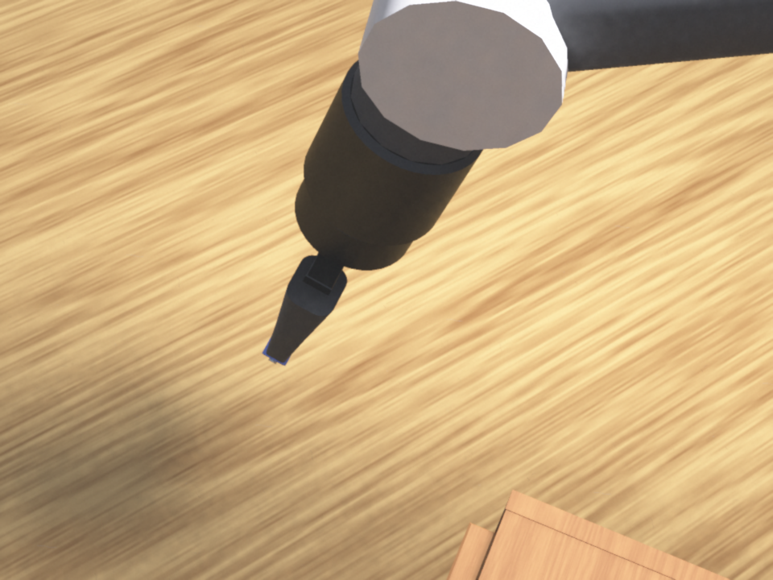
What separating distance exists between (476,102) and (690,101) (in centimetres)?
61.8

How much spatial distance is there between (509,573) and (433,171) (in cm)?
17.4

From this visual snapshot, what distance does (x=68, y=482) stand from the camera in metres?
0.963

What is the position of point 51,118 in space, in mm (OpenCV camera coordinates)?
(-235, -120, 1122)

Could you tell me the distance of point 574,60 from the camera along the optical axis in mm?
627

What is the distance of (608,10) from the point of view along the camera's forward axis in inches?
23.80

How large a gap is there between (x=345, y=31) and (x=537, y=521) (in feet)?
2.054

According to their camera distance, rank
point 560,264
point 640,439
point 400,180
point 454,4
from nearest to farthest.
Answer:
point 454,4 < point 400,180 < point 640,439 < point 560,264

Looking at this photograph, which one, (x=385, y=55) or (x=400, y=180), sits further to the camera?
(x=400, y=180)

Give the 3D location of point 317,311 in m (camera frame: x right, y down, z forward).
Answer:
(-0.032, 0.010, 0.754)

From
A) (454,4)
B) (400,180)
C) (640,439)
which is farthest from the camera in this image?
(640,439)

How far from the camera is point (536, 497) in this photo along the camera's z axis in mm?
1001

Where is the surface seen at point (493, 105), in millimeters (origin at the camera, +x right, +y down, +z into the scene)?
(42, -73, 634)

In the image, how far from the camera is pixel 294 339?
0.792 m

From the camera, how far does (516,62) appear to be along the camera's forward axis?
613 mm

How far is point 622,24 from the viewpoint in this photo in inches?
23.89

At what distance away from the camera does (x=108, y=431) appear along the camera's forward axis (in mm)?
986

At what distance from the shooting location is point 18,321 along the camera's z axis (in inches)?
40.28

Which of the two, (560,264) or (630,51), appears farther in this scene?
(560,264)

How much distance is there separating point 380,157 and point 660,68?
59.5 centimetres

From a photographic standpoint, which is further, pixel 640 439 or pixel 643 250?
pixel 643 250

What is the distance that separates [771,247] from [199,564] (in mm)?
475

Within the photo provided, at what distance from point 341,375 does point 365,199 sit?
0.335 metres
